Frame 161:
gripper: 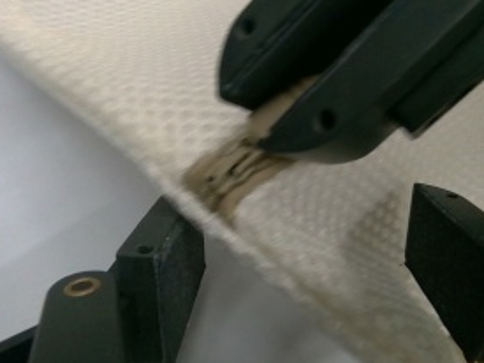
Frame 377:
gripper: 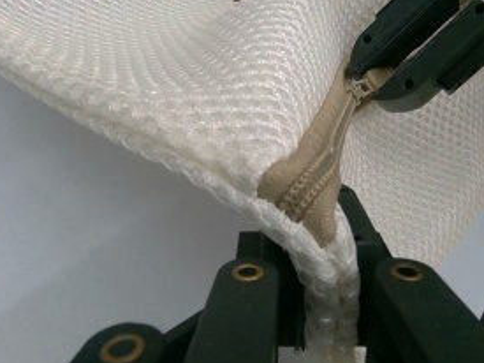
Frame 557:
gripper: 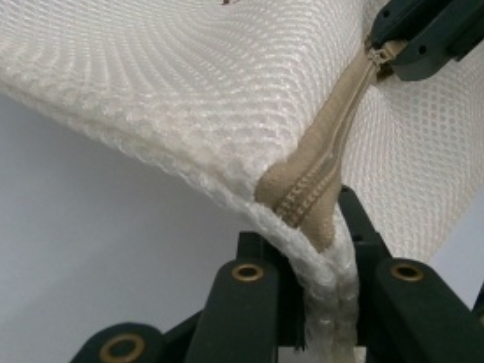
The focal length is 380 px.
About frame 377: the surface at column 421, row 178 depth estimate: 17 cm
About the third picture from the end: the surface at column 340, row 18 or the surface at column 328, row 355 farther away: the surface at column 328, row 355
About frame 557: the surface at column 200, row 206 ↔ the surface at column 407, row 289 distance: 8 cm
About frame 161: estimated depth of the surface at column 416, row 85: 6 cm
